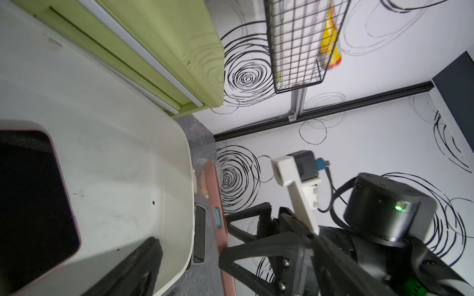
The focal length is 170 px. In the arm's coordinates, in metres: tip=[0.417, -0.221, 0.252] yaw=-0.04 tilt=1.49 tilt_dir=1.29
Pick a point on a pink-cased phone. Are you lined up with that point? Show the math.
Pink-cased phone: pixel (214, 195)
Going straight down, the gripper lands: left of the image
Offset right in the image ≈ 0.034 m
Offset up in the image ≈ 0.058 m
Image right, in the arm's axes = (cos(yaw), sin(yaw)) = (cos(-0.04), sin(-0.04)) = (0.999, -0.040)
Image up, in the arm's axes = (-sin(yaw), cos(yaw)) = (0.040, 0.999)
Move = offset right × image right + offset up × image up = 0.034 × (0.999, -0.040) + 0.058 × (0.040, 0.999) = (0.036, 0.057) m
Target = tip + move = (0.417, -0.221) + (0.036, 0.057) = (0.453, -0.164) m
Length of the move = √(0.036² + 0.057²) = 0.067 m
Lined up (within 0.02 m)? 0.067 ≥ 0.02, so no
